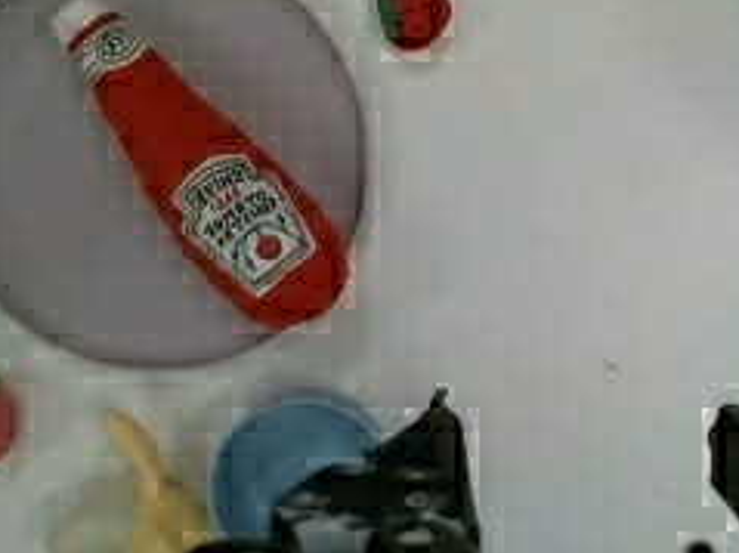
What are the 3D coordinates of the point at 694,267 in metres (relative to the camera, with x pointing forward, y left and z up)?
(0.556, -0.191, 0.005)

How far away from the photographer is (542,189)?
21.78 inches

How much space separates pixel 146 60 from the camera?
1.642ft

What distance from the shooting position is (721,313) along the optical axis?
21.77 inches

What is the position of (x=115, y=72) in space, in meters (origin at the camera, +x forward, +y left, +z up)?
(0.497, 0.130, 0.105)

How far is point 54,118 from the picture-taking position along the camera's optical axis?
1.755 feet

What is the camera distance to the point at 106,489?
54.9cm

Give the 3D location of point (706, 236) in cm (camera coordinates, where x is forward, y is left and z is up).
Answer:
(55.6, -19.9, 2.4)

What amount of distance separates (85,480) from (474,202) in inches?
10.74

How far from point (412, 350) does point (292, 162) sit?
0.128 metres

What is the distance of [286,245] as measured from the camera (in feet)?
1.569

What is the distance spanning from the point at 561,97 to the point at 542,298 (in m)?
0.118

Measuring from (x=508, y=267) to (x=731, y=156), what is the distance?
0.148 metres

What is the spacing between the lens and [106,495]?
549 millimetres

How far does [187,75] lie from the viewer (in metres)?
0.533

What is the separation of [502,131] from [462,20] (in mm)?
69

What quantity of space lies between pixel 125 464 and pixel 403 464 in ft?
1.459

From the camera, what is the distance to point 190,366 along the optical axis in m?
0.550
